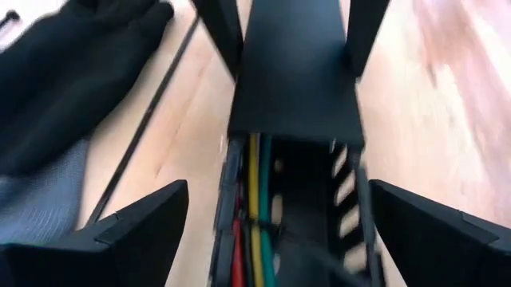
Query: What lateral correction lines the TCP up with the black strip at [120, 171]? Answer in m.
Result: 0.083 metres to the left.
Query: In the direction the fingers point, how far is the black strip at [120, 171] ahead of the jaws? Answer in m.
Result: About 0.026 metres.
